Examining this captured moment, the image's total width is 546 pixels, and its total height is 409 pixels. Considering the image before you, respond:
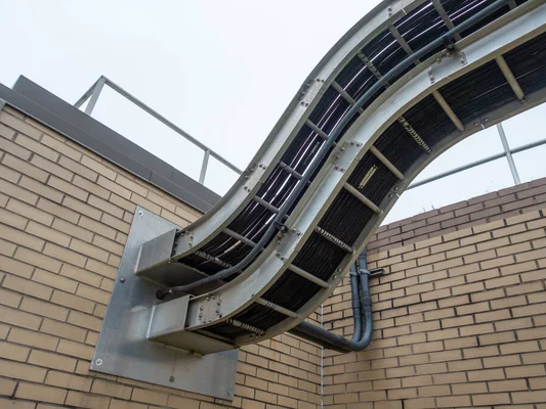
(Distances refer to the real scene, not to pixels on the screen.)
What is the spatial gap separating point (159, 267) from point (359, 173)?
4.99 ft

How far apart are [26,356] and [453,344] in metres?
3.11

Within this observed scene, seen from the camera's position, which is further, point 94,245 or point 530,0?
point 94,245

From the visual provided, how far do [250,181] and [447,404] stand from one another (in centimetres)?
238

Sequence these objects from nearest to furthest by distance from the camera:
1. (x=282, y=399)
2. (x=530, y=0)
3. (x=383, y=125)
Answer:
(x=530, y=0) < (x=383, y=125) < (x=282, y=399)

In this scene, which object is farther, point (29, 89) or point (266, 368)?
point (266, 368)

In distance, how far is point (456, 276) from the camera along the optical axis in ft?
12.7

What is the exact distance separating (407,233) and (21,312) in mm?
3395

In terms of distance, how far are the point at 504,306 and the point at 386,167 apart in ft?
5.39

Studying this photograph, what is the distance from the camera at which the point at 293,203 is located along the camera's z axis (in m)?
2.95

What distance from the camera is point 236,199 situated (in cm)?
291

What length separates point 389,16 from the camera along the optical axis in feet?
8.30

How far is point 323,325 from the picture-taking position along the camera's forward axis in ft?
15.1

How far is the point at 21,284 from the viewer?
2.53 meters

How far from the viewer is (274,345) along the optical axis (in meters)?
3.97

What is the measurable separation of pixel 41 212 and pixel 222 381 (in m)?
1.79

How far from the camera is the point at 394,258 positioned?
4375mm

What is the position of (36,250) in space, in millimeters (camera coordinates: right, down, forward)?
(-1420, 274, 2656)

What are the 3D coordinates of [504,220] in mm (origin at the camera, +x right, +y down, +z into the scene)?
(2026, 139, 3786)

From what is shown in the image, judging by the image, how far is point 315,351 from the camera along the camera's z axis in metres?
4.40

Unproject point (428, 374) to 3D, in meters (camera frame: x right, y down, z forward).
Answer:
(1.30, 1.43, 3.64)

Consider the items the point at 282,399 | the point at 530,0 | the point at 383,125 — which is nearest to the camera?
the point at 530,0
